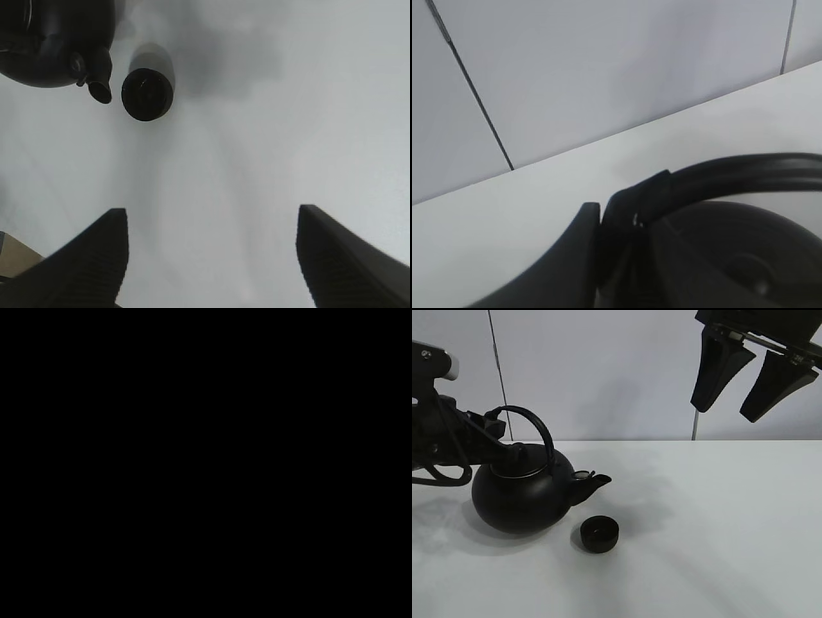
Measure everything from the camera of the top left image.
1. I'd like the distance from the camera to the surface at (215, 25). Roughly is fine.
About 31 cm.
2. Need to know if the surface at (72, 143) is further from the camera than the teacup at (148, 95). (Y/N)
Y.
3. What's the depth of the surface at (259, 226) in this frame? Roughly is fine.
About 33 cm.
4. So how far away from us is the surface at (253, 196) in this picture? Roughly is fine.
About 32 cm.
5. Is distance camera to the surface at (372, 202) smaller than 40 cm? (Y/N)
Y.
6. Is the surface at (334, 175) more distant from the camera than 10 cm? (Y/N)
Y.
